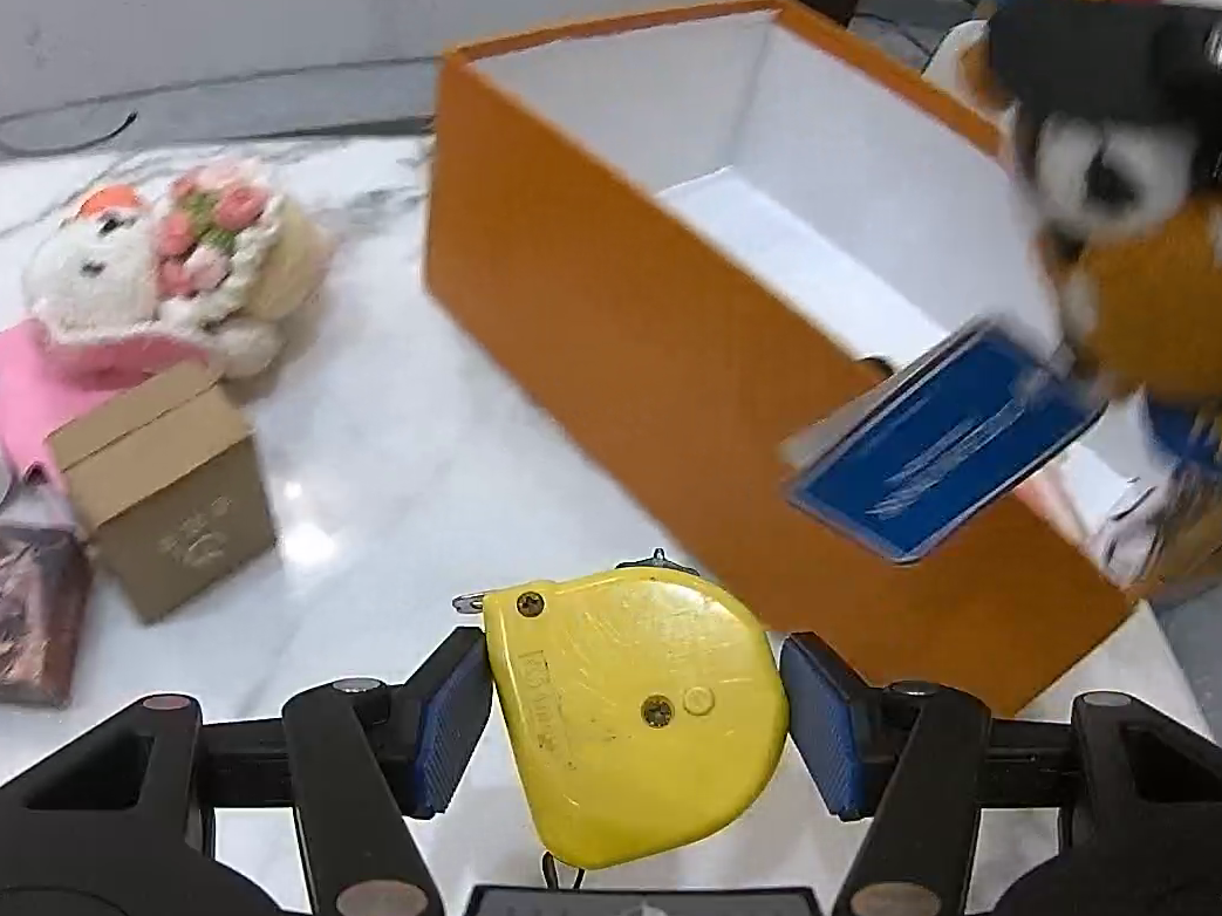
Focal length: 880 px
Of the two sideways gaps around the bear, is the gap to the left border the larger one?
yes
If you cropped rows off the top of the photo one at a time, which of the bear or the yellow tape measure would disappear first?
the bear
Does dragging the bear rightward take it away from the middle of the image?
yes
